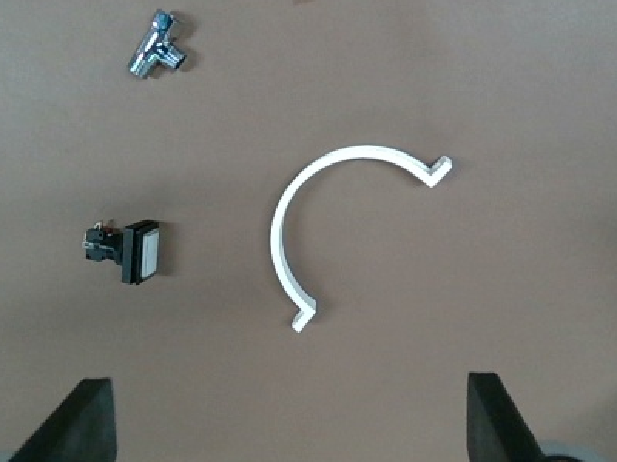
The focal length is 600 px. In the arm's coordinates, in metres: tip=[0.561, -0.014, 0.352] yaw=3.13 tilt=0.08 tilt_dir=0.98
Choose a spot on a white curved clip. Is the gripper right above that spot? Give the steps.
White curved clip: at (428, 174)
Going straight down, the gripper lands at: (339, 168)
Gap right in the picture: about 0.074 m
Gap up in the picture: about -0.002 m
Picture right, in the arm's axes = (cos(yaw), sin(yaw)) = (cos(3.13), sin(3.13)) = (-1.000, 0.012)
Picture up, in the arm's axes = (-sin(yaw), cos(yaw)) = (-0.012, -1.000)
Move = gap right * picture right + gap up * picture up = 0.074 * (-1.000, 0.012) + (-0.002) * (-0.012, -1.000) = (-0.074, 0.003) m
New position = tip + move = (0.561, -0.014) + (-0.074, 0.003) = (0.487, -0.011) m
Distance to move = sqrt((-0.074)^2 + 0.003^2) = 0.074 m
Lined up (within 0.02 m)? 0.074 >= 0.02, so no
